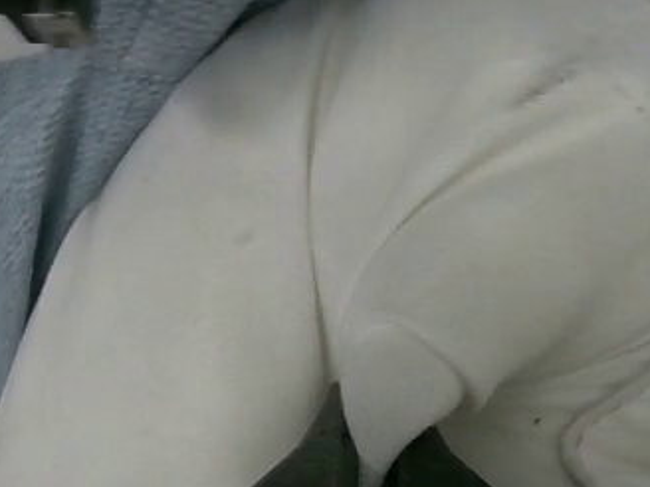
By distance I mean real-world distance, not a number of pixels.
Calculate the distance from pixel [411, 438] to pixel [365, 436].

0.7 cm

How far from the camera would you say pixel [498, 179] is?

13.8 cm

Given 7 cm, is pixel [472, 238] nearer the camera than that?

no

